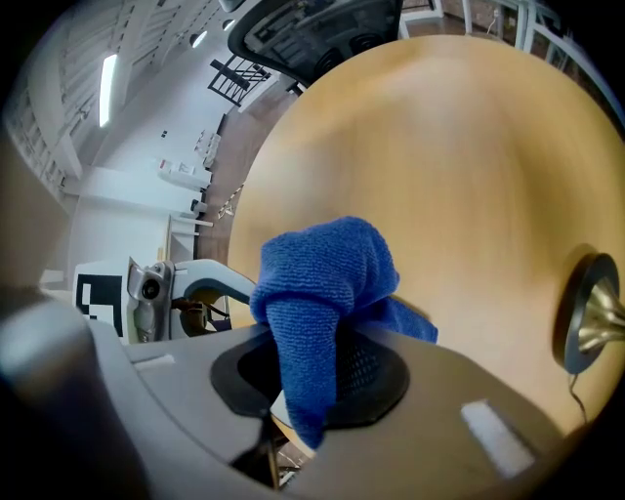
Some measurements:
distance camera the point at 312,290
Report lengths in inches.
2.7 inches, roughly.
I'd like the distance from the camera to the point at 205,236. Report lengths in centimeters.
Somewhere near 241.3 centimeters.
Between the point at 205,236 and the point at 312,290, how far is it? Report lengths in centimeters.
roughly 311.1 centimeters
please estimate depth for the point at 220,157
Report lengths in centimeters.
Its depth is about 252.7 centimeters.
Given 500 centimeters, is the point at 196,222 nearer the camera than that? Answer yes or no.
yes
